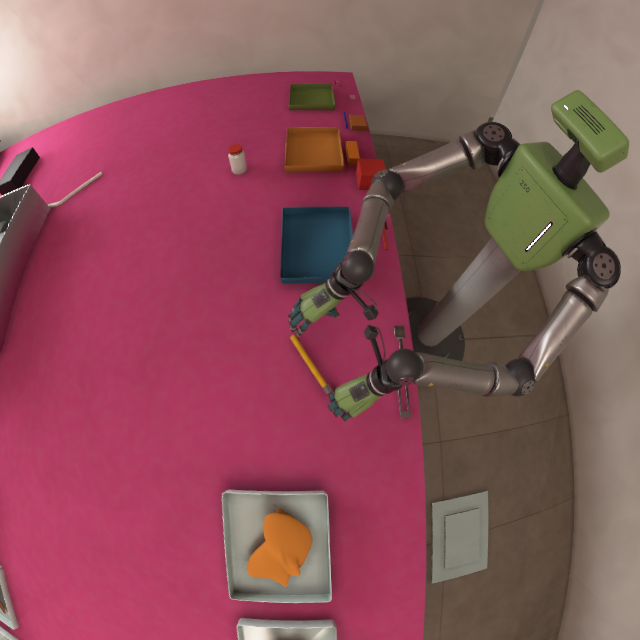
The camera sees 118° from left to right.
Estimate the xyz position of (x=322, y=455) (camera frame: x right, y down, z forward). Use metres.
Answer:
(0.007, 0.398, 0.858)

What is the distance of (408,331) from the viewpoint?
1.010 m

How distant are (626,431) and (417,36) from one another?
297.6 centimetres

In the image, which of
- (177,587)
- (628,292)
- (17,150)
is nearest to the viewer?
(177,587)

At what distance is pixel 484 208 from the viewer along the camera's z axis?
87.58 inches

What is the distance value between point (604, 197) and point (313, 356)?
6.367 feet

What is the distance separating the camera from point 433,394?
5.460 feet

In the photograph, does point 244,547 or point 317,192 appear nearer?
point 244,547

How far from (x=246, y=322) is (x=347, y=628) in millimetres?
1080

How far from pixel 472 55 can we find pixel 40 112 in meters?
3.871

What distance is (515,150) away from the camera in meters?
0.610

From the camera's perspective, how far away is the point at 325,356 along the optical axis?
971 mm

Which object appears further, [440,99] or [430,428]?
[440,99]

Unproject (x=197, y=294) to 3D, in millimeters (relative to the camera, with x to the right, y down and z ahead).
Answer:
(-431, -90, 1039)

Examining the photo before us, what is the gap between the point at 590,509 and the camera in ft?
3.942

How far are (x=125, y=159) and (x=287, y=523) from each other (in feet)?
6.111

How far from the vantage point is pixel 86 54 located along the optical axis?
1.317m

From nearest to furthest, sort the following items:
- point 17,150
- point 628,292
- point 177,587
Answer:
point 177,587
point 628,292
point 17,150

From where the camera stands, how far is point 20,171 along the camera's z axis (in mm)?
1274

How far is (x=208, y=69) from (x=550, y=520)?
13.377ft

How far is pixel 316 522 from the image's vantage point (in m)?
0.777

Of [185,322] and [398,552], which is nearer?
[398,552]

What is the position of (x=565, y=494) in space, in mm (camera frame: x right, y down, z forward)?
(1648, 1172, 1398)
